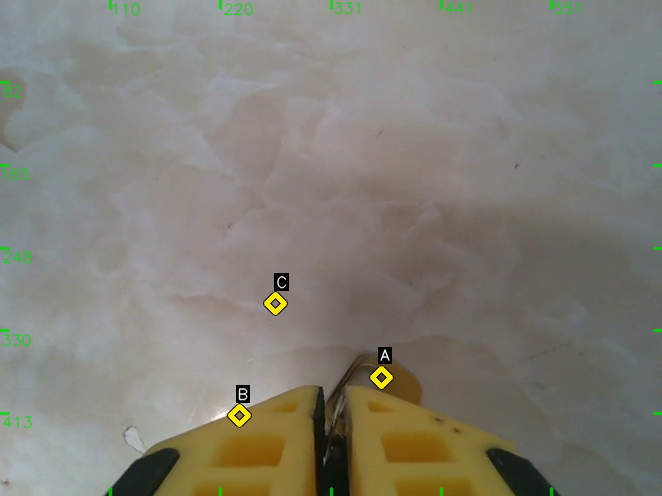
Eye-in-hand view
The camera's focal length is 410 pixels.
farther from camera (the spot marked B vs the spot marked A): the spot marked A
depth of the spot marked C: 11 cm
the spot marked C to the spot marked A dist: 3 cm
